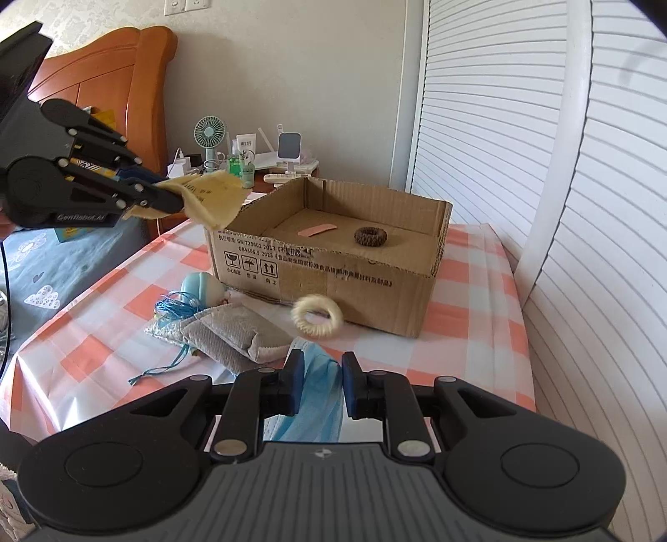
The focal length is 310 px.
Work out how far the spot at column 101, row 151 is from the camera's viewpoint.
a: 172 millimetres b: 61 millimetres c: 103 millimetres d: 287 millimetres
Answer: a: 172 millimetres
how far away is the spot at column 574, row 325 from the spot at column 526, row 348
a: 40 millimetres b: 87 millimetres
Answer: b: 87 millimetres
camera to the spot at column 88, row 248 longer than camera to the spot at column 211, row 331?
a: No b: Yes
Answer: b: Yes
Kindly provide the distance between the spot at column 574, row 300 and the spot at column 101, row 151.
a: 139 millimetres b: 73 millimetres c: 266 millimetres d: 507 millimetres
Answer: d: 507 millimetres
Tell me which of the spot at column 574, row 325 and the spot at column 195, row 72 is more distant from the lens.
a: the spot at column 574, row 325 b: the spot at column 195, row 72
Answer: b: the spot at column 195, row 72
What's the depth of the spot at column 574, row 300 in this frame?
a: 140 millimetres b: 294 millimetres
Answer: b: 294 millimetres
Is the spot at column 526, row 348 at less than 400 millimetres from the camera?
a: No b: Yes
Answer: b: Yes
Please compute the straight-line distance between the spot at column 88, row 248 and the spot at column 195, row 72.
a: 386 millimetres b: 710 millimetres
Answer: b: 710 millimetres
